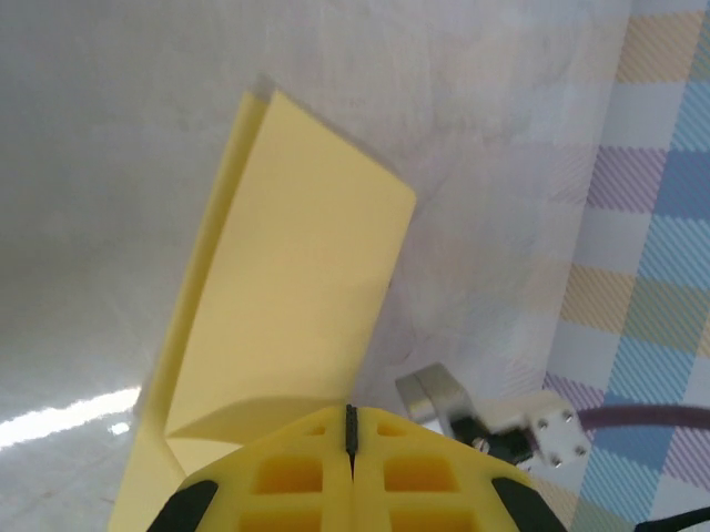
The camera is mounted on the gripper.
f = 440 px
[INFO] the surface at (340, 121) minus the surface at (231, 476) depth: 10 cm
[INFO] point-to-point distance the surface at (231, 476)–the surface at (530, 51): 33 cm
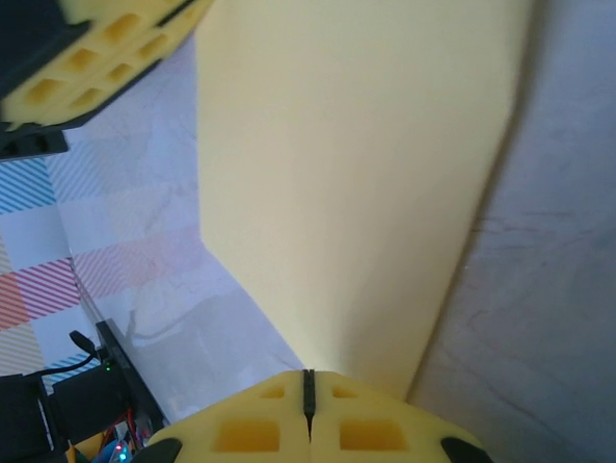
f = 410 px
[INFO] the surface at (305, 267) minus the surface at (350, 50) depth: 3 cm
[INFO] point-to-point distance the surface at (435, 314)–the surface at (115, 174): 22 cm
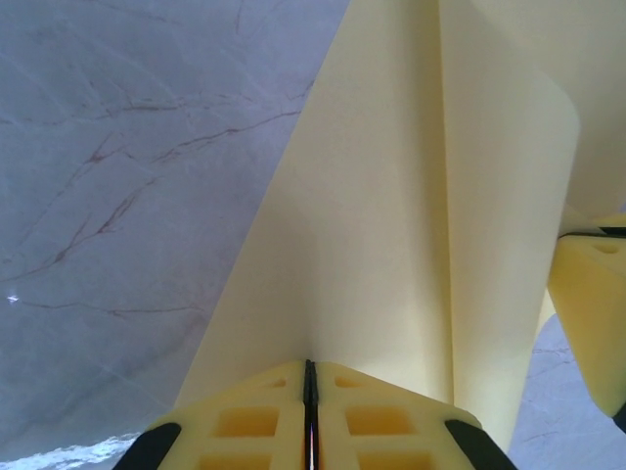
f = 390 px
[INFO] point-to-point distance the surface at (84, 428)–the surface at (236, 241): 5 cm
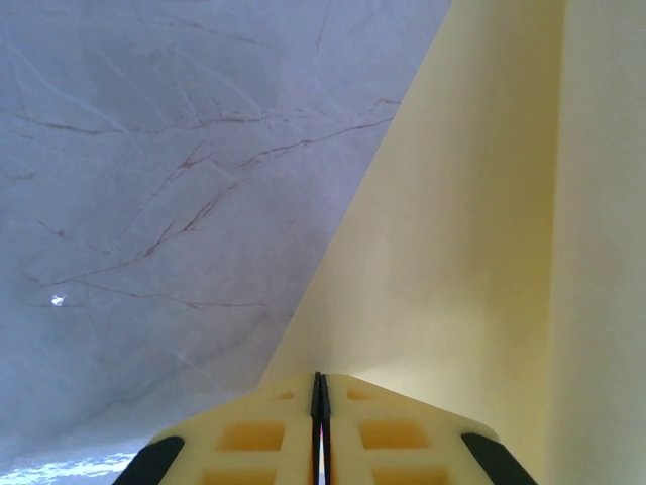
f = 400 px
[INFO] point-to-point distance the surface at (507, 394)–the surface at (466, 428): 7 cm
